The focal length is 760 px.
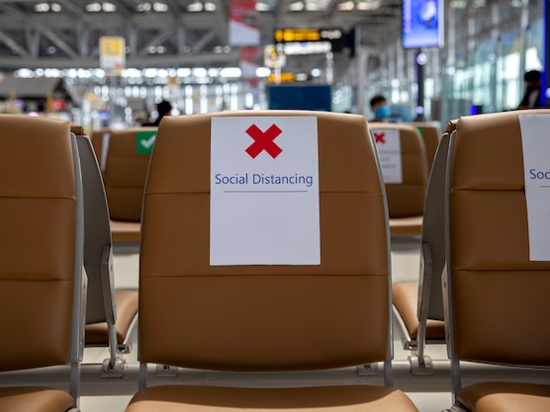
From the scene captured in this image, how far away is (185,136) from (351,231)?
410 mm

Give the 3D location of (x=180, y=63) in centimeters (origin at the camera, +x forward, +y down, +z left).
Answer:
(3130, -588, 390)

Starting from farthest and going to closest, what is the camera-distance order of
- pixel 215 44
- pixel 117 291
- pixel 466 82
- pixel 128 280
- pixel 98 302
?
pixel 215 44
pixel 466 82
pixel 128 280
pixel 117 291
pixel 98 302

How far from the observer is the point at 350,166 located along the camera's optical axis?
5.33ft

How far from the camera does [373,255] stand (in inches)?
63.3

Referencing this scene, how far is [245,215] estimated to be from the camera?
63.9 inches

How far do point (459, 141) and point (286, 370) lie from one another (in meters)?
0.61

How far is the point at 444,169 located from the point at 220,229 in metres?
0.58

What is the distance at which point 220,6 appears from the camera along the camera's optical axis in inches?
981

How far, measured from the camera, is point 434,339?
2.08m

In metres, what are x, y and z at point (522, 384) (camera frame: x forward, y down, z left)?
(1.58, 0.37, -0.51)

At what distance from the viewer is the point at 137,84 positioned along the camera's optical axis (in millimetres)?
39456

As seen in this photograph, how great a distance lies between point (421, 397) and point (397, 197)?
1441 millimetres

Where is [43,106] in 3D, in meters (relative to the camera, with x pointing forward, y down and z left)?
(17.82, -2.35, 5.47)

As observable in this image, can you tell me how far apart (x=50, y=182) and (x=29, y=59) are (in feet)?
102

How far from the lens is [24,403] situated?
4.66 ft

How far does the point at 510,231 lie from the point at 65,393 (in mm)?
975

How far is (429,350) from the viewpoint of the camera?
281 centimetres

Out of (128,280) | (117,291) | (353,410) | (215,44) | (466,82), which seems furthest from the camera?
(215,44)

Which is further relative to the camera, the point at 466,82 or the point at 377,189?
the point at 466,82

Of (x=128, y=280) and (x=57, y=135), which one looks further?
(x=128, y=280)

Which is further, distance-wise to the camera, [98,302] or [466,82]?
[466,82]

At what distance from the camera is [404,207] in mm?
3657
